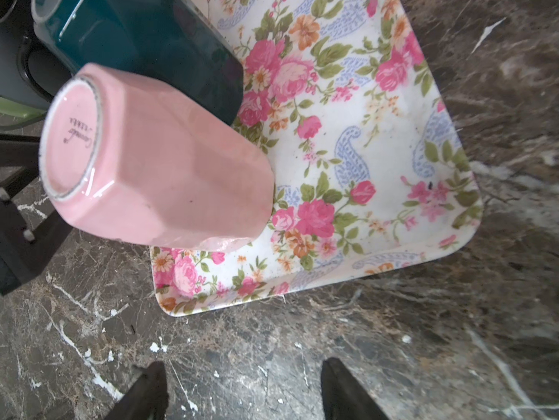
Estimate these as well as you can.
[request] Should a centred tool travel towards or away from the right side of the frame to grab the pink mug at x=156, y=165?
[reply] away from
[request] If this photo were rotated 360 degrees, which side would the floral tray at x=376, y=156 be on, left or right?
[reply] right
